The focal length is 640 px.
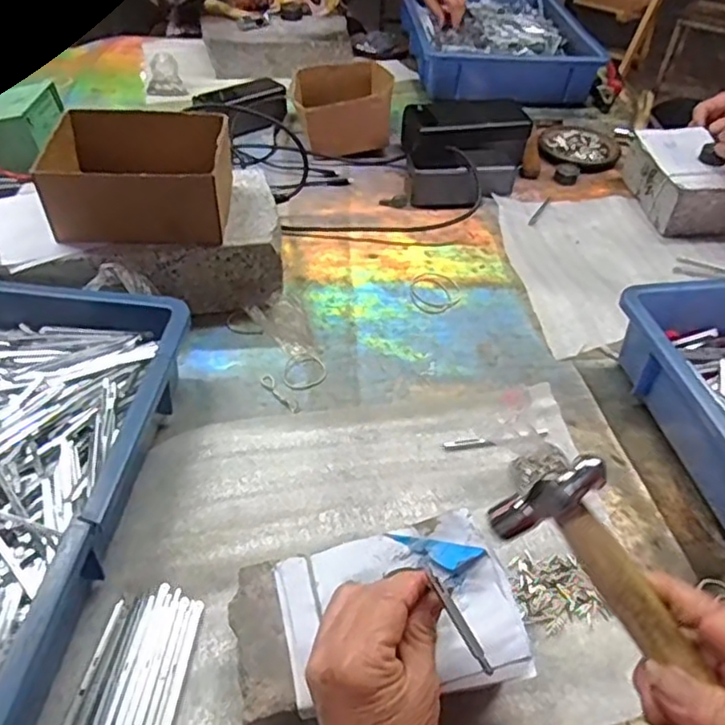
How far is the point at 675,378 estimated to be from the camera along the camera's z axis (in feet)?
1.626

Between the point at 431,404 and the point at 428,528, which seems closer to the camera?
the point at 428,528

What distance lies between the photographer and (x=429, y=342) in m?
0.605

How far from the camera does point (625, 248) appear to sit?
2.362ft

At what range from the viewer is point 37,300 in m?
0.525

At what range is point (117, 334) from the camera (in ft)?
1.716

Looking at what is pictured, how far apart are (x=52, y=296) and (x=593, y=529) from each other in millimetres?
450

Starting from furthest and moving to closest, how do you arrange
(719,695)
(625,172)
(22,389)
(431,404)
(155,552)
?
(625,172) → (431,404) → (22,389) → (155,552) → (719,695)

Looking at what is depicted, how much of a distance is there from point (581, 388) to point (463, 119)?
1.304 ft

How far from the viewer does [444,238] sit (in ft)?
2.404

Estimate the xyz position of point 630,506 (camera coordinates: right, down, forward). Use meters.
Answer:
(0.206, 0.111, 0.488)

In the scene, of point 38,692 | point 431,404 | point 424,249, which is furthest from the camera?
point 424,249

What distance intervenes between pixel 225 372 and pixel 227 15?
2.392ft

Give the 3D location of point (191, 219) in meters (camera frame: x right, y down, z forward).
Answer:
(-0.149, -0.124, 0.552)

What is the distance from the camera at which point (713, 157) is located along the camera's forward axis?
73.2 cm

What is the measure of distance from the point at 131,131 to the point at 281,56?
1.574ft

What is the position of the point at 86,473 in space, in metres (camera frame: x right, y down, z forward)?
(-0.191, 0.077, 0.439)

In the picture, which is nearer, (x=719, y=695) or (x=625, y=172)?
(x=719, y=695)

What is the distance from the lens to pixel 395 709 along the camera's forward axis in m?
0.291

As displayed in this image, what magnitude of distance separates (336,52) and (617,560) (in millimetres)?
931

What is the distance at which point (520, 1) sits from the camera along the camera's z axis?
114.8 centimetres

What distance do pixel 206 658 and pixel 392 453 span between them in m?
0.199

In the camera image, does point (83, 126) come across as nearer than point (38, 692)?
No
